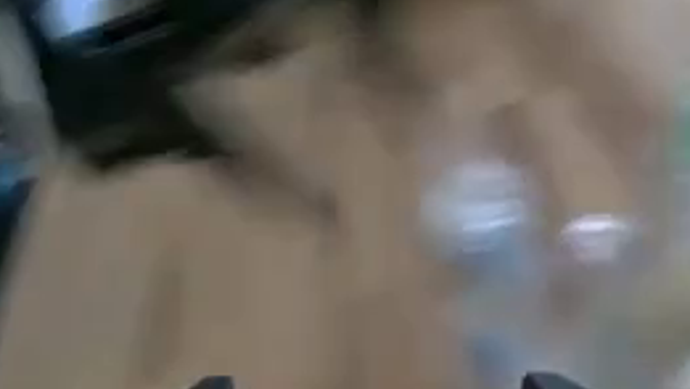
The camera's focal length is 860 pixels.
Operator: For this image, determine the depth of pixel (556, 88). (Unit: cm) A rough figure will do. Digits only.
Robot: 48
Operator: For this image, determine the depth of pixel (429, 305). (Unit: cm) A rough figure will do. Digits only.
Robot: 39
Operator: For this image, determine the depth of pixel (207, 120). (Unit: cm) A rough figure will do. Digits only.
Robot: 33
